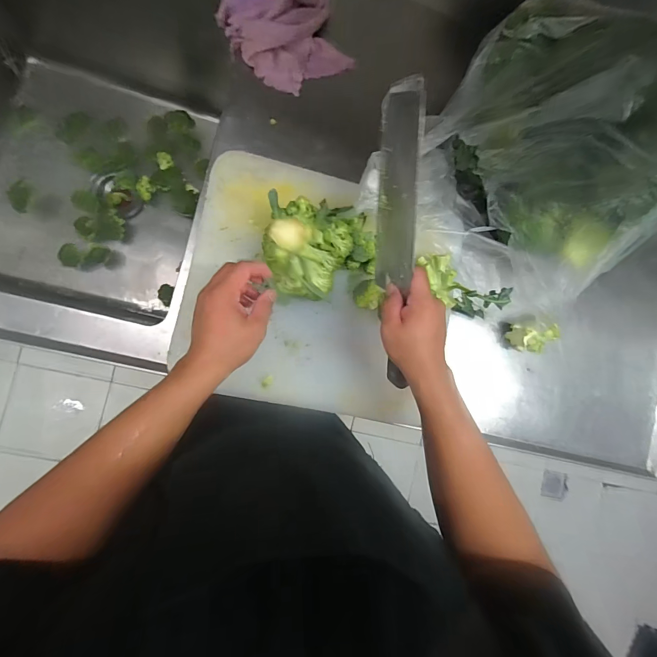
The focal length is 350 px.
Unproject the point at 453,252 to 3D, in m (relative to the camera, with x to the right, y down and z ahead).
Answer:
(0.197, -0.120, 0.561)

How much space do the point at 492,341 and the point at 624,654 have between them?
201.1cm

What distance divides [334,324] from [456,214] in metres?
0.259

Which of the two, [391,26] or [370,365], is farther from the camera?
[391,26]

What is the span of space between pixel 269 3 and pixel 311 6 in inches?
2.55

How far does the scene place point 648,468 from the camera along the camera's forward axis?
64.5 centimetres

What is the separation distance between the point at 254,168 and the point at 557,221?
0.428m

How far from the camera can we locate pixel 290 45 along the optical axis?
531 mm

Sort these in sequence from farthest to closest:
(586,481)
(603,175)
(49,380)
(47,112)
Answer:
1. (586,481)
2. (49,380)
3. (47,112)
4. (603,175)

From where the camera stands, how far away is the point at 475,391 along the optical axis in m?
0.641

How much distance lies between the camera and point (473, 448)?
0.379 meters

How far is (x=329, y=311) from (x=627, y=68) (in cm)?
43.3

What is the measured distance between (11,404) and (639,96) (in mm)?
1735

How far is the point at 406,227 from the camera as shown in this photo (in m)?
0.373

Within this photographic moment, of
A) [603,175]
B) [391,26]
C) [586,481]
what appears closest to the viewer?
[603,175]

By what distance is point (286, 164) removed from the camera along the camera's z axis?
525 mm

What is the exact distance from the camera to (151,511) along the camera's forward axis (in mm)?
290

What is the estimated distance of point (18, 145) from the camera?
2.378ft

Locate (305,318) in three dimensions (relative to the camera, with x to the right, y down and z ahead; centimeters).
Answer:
(-3.4, -1.5, 51.4)

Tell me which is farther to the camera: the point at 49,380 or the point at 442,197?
the point at 49,380

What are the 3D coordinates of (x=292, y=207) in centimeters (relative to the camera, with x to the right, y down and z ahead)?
(-4.6, -15.4, 45.0)

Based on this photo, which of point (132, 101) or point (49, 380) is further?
point (49, 380)

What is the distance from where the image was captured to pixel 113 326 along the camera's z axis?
506 millimetres
